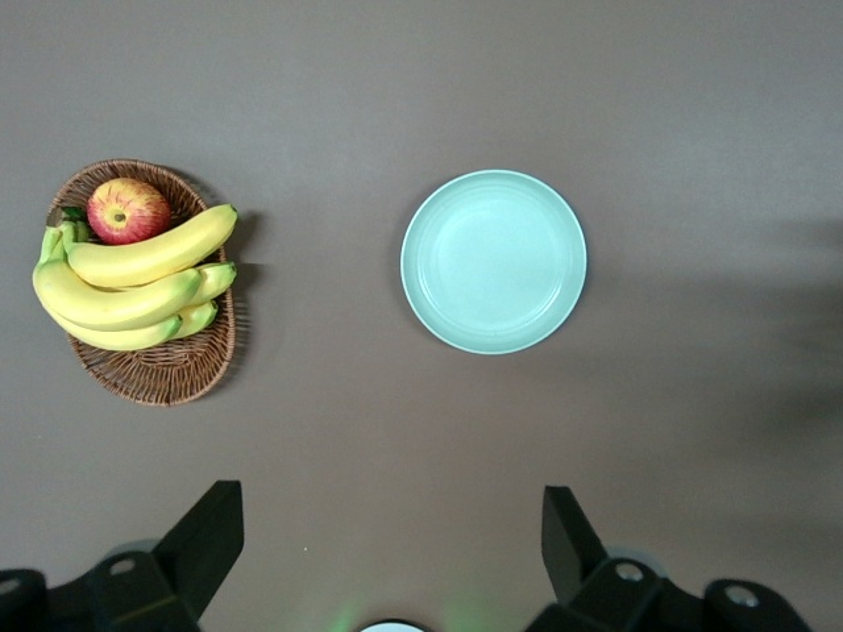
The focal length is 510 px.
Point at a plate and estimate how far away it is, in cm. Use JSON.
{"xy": [494, 261], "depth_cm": 56.6}
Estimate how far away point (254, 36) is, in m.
0.530
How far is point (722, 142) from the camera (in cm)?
52.9
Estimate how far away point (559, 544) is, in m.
0.131
